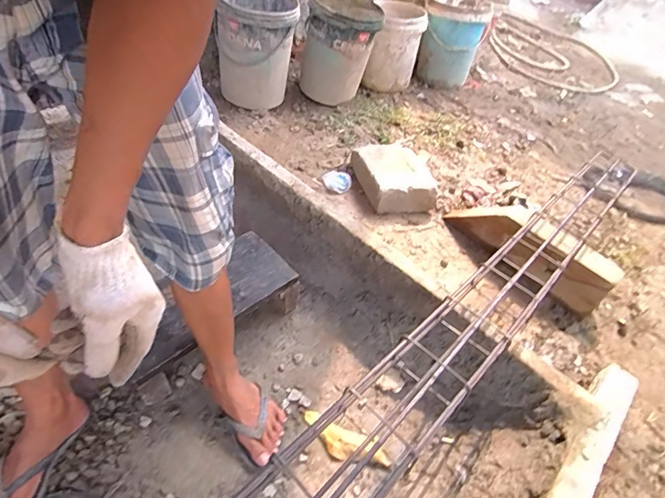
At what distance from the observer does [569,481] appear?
2.324 ft

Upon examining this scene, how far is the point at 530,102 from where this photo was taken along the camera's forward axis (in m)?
1.929

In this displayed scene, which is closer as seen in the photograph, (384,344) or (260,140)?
(384,344)

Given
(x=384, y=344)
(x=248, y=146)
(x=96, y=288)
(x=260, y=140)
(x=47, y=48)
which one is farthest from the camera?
(x=260, y=140)

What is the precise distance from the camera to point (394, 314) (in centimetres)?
101.6

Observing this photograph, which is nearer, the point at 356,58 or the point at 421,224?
the point at 421,224

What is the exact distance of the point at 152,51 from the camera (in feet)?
1.065

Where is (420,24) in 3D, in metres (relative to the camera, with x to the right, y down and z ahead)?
(0.361, -0.921, 1.669)

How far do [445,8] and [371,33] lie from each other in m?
0.450

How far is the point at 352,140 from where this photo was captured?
1533mm

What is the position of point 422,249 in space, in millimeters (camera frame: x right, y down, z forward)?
(267, 1, 1210)

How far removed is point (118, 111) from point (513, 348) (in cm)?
83.6

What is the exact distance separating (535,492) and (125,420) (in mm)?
819

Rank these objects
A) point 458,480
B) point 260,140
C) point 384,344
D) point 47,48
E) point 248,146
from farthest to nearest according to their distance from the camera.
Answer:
1. point 260,140
2. point 248,146
3. point 384,344
4. point 458,480
5. point 47,48

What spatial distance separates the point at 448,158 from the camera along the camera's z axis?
1547 mm

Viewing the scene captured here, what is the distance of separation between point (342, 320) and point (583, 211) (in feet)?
3.237

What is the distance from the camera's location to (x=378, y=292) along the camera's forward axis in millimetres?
1064

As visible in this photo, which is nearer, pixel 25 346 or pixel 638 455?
pixel 25 346

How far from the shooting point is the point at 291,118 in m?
1.602

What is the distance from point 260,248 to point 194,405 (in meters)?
0.393

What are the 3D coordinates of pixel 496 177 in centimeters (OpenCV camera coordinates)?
(59.7, -26.0, 148.4)

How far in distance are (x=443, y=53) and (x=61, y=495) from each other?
1.993m

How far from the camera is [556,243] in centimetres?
108.7
